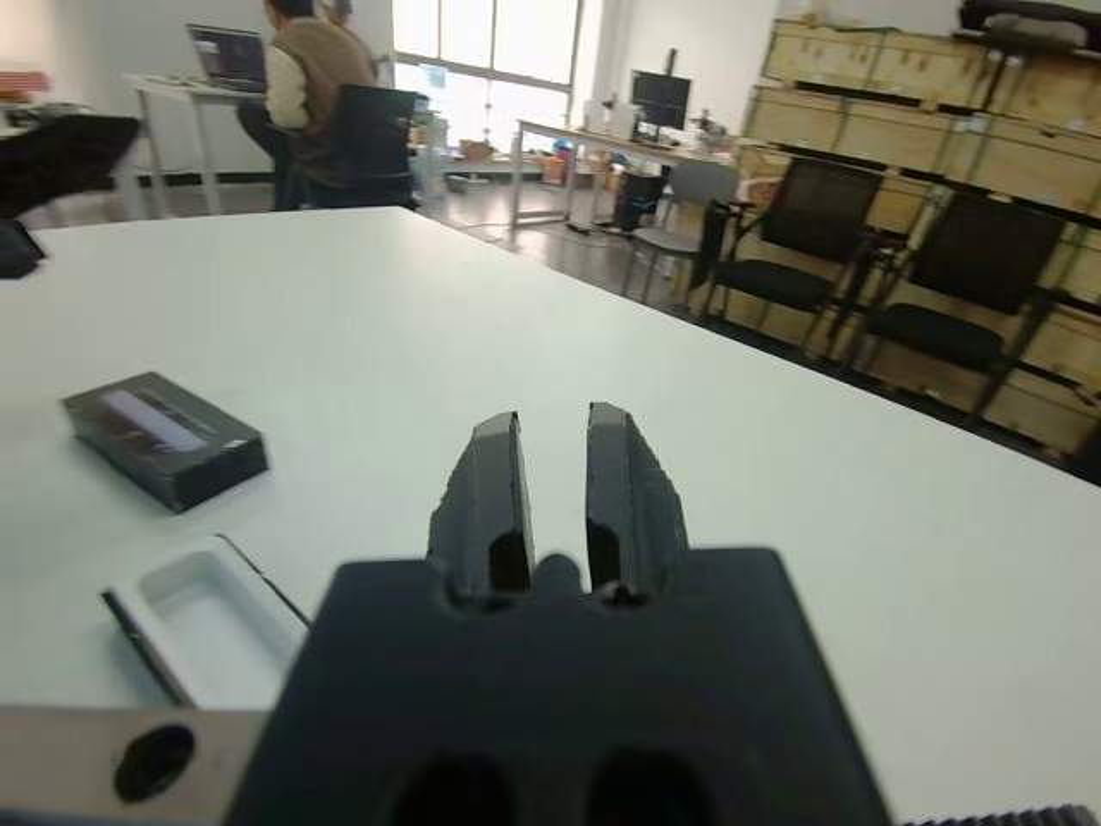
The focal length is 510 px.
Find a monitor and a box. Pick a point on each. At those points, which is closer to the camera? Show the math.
Monitor: pixel (659, 95), depth ~ 338.7 cm
Box: pixel (184, 451), depth ~ 27.3 cm
Comparison: 27.3 < 338.7
Closer to the camera: box
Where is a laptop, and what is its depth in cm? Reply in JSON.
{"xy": [231, 55], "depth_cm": 236.7}
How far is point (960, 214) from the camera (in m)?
1.83
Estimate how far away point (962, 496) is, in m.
0.40
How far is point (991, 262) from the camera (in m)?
1.80
